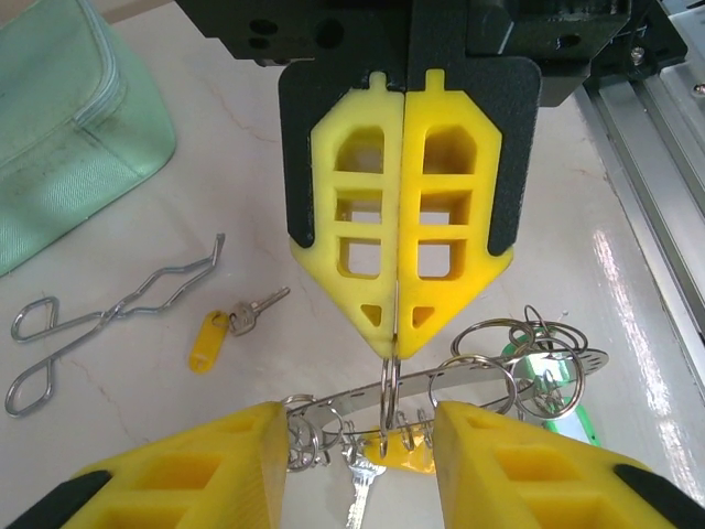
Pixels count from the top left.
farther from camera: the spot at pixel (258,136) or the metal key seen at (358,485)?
The spot at pixel (258,136).
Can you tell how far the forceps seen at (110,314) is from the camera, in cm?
36.1 cm, roughly.
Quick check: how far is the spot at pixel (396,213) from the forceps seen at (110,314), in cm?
They're about 34.6 cm apart.
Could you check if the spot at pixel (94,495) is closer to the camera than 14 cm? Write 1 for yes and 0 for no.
1
